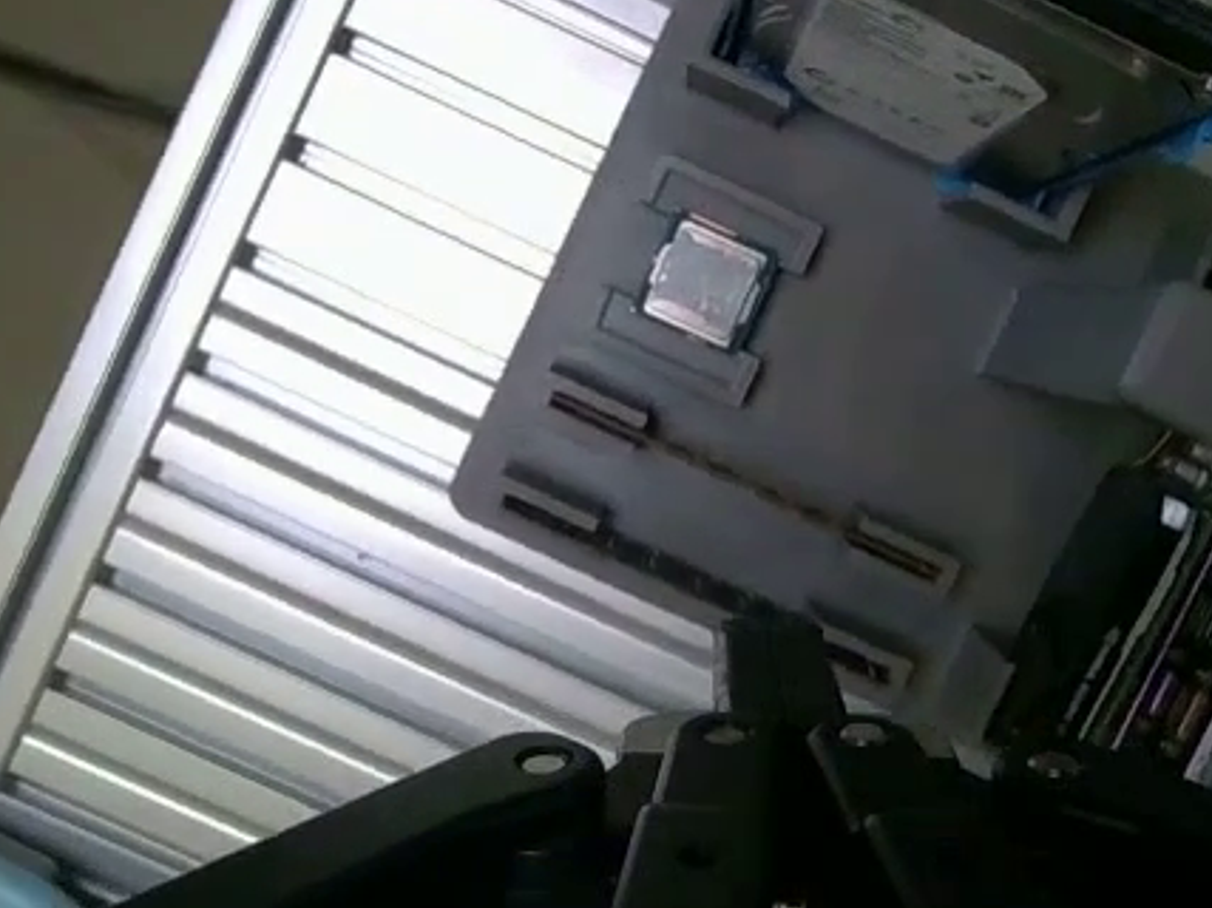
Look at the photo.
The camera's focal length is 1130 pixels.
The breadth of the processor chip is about 0.035 meters.
